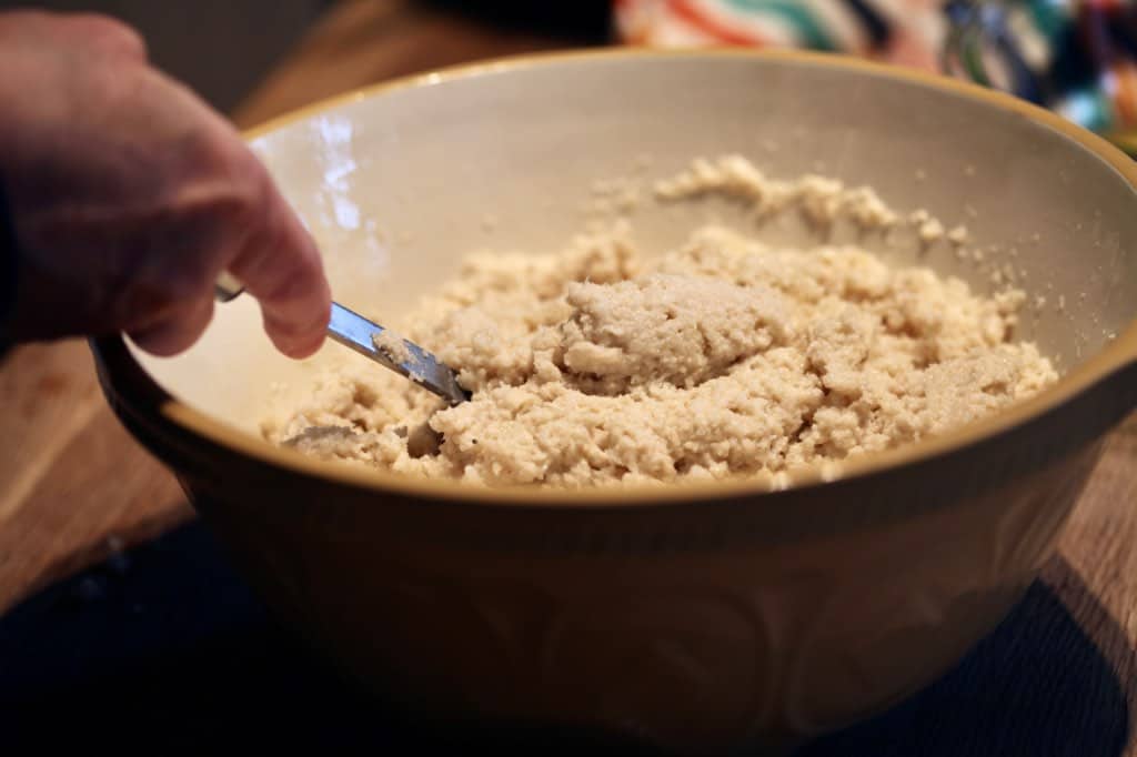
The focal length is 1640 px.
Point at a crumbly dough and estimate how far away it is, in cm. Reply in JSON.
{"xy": [680, 362], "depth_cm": 46.4}
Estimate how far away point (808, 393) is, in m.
0.454
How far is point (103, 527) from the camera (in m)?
0.522
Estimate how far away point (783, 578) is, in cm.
35.6
